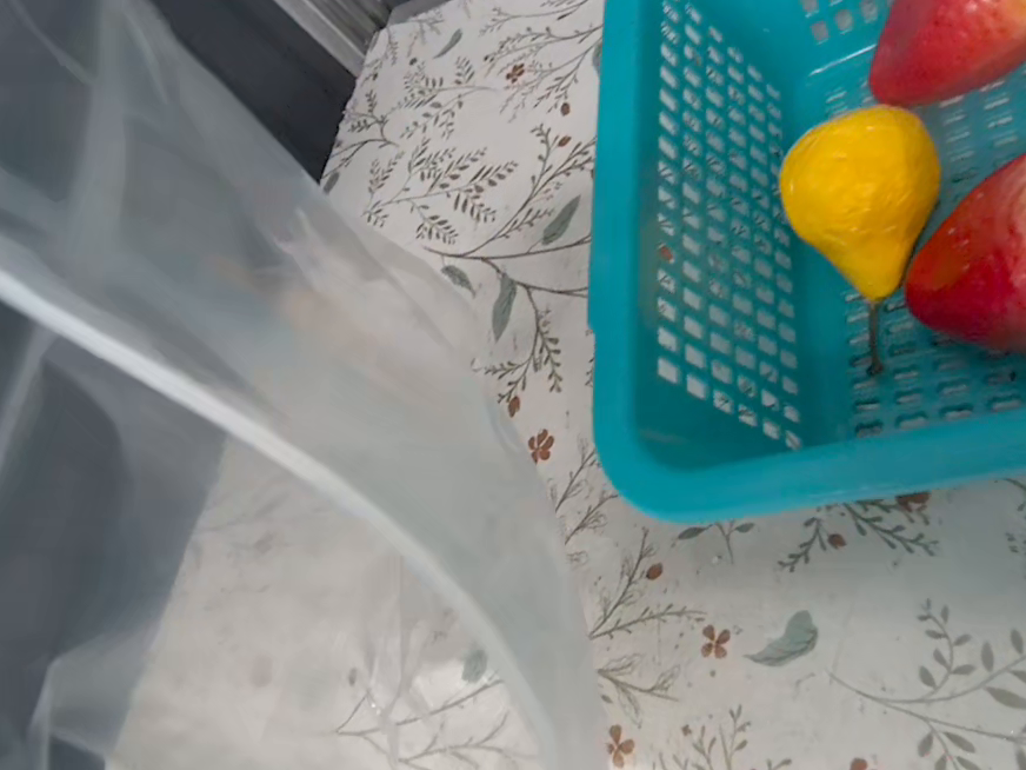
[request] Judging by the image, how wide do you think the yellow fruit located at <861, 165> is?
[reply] 5.3 centimetres
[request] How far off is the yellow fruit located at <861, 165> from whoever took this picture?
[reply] 27.7 centimetres
